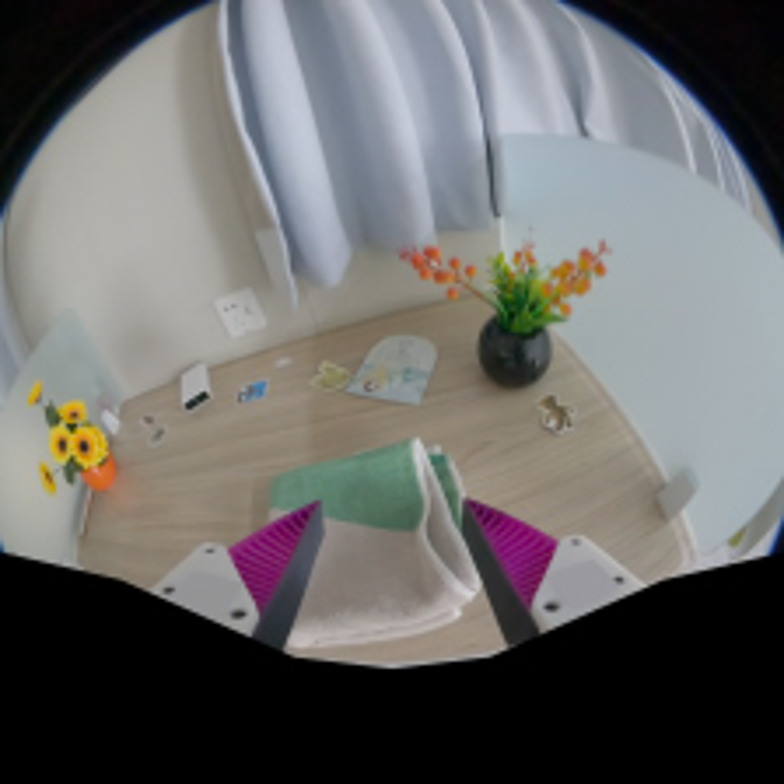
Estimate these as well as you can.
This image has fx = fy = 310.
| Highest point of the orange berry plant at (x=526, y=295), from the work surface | 20.7 cm. |
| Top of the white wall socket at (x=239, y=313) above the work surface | 12.9 cm. |
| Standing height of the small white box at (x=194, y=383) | 2.6 cm. |
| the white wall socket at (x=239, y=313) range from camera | 52.3 cm. |
